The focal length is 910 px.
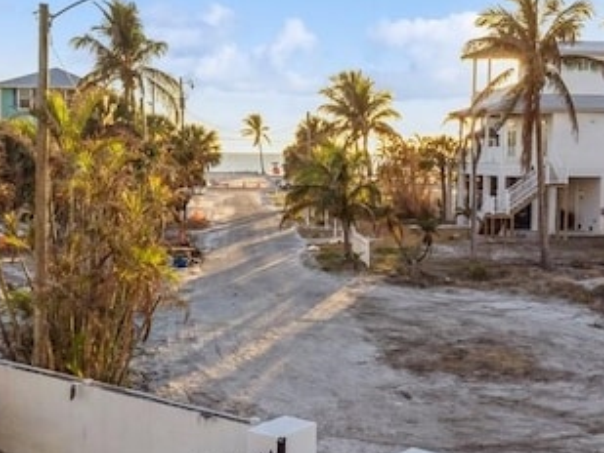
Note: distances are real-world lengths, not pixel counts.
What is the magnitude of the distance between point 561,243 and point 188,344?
24511 millimetres

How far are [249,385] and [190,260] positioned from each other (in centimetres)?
1736

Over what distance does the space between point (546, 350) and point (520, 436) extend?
5976 millimetres

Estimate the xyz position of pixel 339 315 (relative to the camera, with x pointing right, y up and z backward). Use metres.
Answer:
(0.94, -2.24, -22.78)

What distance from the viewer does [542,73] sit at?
31072mm

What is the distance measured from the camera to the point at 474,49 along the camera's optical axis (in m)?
31.3

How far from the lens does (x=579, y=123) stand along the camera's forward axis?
42.3 m

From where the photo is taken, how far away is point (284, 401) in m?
14.7

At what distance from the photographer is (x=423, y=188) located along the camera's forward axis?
52.3m

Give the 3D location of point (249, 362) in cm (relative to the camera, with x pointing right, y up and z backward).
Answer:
(-102, -263, -1748)

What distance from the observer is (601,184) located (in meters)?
43.2

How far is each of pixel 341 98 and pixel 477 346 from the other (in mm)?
29898

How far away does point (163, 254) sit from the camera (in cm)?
1286

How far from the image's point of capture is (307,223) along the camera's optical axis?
51.7 meters

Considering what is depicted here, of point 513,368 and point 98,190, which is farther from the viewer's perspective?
point 513,368

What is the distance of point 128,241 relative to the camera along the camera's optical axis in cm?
1250

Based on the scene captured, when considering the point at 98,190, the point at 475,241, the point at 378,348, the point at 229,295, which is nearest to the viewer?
the point at 98,190

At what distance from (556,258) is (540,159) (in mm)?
4701

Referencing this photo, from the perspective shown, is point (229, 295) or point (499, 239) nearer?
point (229, 295)

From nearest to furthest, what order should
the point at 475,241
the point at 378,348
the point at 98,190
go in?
1. the point at 98,190
2. the point at 378,348
3. the point at 475,241

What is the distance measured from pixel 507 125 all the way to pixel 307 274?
18887 mm

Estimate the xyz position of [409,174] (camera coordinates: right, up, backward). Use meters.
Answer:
(6.09, 2.92, -51.32)

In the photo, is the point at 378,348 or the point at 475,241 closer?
the point at 378,348
